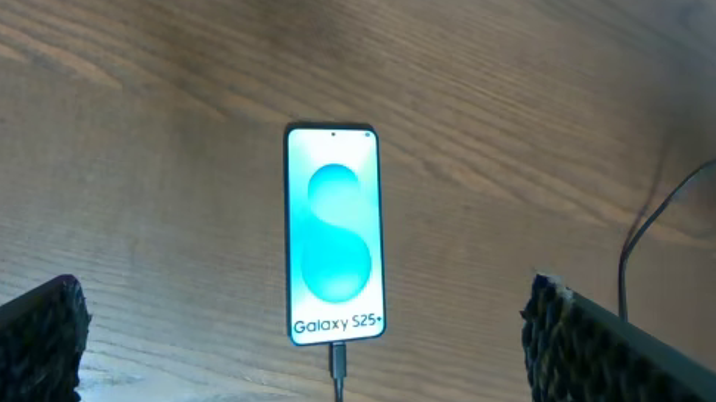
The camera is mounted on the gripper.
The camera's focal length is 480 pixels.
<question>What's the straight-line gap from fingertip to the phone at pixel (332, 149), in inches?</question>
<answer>Roughly 10.7 in</answer>
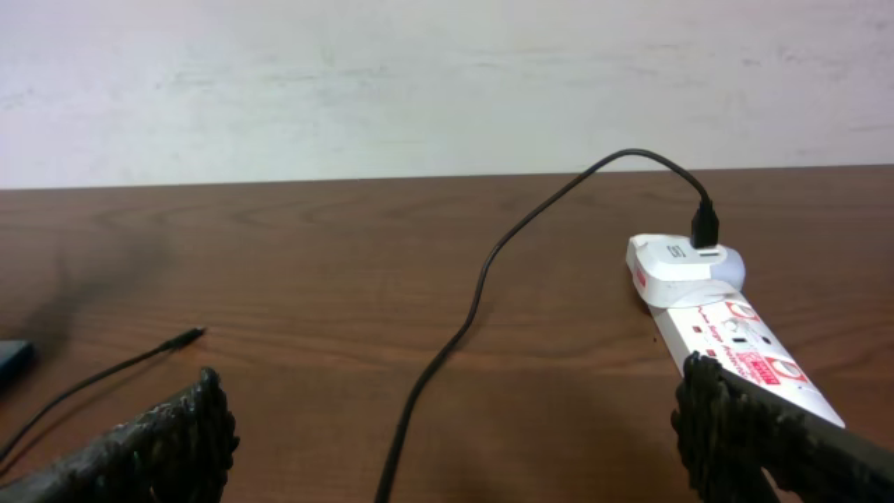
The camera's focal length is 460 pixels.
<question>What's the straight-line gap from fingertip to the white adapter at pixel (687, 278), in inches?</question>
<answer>Roughly 10.7 in</answer>
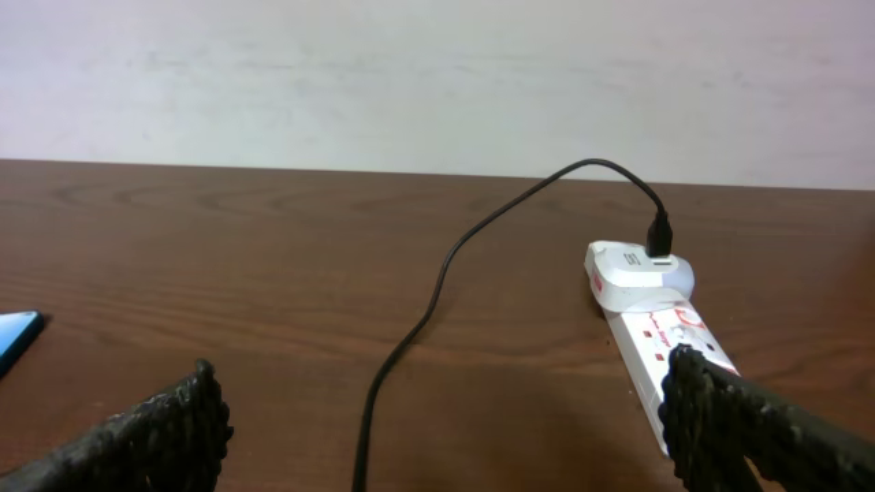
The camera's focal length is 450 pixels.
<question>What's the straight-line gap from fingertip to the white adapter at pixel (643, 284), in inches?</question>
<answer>Roughly 10.6 in</answer>
